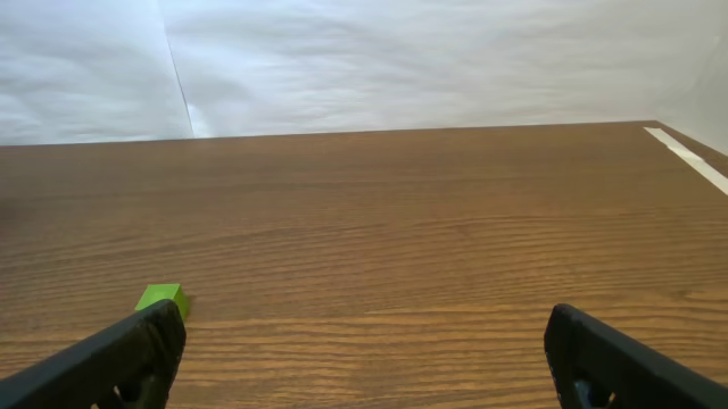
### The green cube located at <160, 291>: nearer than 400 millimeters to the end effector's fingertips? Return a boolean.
true

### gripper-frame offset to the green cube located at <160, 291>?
169 millimeters to the left; 131 millimeters down; 160 millimeters forward

